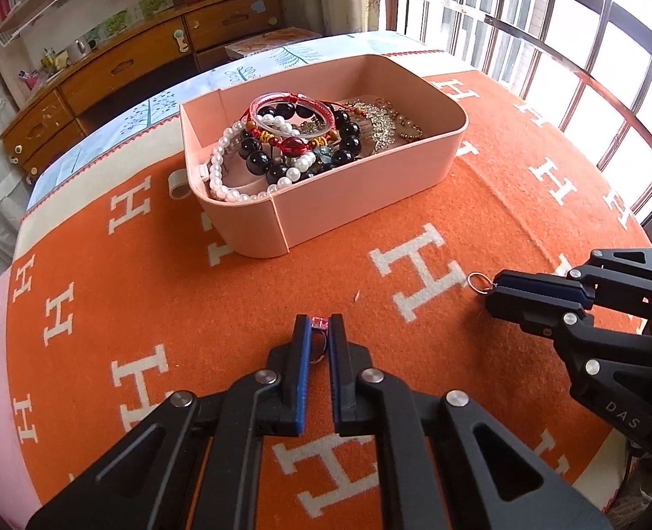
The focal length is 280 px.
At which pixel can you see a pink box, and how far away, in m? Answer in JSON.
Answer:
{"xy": [372, 198], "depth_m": 0.151}

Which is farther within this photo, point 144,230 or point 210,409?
point 144,230

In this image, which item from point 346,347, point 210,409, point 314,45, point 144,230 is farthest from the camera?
point 314,45

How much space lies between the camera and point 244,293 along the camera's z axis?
5.69 inches

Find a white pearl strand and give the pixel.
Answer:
[224,167]

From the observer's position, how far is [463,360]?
12.2 cm

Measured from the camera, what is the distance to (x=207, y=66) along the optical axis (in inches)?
27.78

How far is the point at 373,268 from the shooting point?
0.147 meters

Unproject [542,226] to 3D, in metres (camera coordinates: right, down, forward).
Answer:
(0.159, -0.025, 0.154)

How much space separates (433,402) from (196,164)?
0.556 feet

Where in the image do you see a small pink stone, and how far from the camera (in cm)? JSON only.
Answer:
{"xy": [319, 323], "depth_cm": 12.9}

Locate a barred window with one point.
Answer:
(552, 46)

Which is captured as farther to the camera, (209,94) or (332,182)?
(209,94)

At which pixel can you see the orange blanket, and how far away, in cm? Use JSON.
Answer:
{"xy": [485, 216], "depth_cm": 16.0}

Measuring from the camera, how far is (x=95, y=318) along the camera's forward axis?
13.8cm

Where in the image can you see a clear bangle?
[292, 113]

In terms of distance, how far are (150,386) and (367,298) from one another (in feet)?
0.429

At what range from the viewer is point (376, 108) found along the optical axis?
0.188 meters

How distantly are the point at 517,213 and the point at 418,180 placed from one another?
0.082m

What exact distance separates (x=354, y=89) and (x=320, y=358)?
8.80 inches

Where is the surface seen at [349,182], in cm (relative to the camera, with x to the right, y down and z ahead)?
(1.2, -4.0, 13.0)

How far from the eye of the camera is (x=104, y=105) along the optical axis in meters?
0.612

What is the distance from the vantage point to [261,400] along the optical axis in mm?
73
